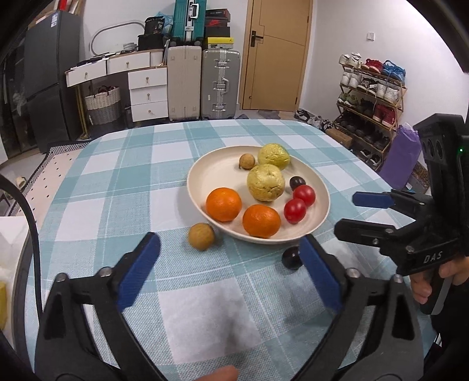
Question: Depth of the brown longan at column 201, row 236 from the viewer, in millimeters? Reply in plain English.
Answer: Judging by eye, the brown longan at column 201, row 236 is 188mm from the camera.

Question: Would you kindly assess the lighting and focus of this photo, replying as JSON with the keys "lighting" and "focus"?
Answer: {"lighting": "bright and even", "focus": "mostly sharp"}

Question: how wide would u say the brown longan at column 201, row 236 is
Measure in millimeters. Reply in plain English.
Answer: The estimated width of the brown longan at column 201, row 236 is 31mm.

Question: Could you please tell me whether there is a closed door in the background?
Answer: Yes, there is.

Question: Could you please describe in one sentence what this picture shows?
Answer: A white bowl of assorted fruit sits on a checked tablecloth with a few small round items beside it, while black gripper fingers reach in and suitcases, a door and a shoe rack stand behind.

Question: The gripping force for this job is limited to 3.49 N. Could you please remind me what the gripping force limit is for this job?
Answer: The gripping force limit is 3.49 N.

